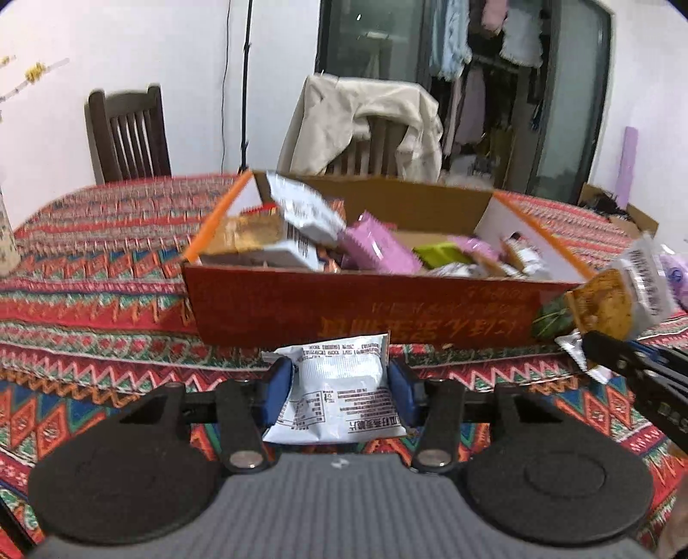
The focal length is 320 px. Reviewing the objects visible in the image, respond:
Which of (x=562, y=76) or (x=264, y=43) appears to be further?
(x=562, y=76)

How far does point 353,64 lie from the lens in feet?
5.280

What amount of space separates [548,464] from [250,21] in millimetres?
1875

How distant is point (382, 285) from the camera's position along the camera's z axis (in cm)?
19.1

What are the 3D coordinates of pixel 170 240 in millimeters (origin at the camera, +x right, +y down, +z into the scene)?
(-205, -55, 346)

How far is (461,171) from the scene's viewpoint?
339.3cm

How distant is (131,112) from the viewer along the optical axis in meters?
0.683

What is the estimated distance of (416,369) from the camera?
8.62 inches

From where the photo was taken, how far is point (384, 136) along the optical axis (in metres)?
1.070

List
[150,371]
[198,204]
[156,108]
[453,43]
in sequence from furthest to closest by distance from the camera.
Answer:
1. [453,43]
2. [156,108]
3. [198,204]
4. [150,371]

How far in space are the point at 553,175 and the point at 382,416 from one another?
9.335 feet

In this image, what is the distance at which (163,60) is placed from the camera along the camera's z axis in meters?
0.805

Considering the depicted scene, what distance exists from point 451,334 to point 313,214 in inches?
5.23

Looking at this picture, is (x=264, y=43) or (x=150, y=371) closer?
(x=150, y=371)

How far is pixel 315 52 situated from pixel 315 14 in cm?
24.6

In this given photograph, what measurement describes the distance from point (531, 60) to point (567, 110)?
767 mm

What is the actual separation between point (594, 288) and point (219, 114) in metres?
1.700

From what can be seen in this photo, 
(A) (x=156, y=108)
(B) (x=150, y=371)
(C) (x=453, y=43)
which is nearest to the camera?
(B) (x=150, y=371)

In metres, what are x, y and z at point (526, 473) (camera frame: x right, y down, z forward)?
(0.036, 0.037, 0.047)

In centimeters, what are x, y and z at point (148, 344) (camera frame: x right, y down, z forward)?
(-14.5, 4.4, 21.0)

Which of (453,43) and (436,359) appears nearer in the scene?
(436,359)

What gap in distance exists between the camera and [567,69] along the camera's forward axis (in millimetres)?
1537

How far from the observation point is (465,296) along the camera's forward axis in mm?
201
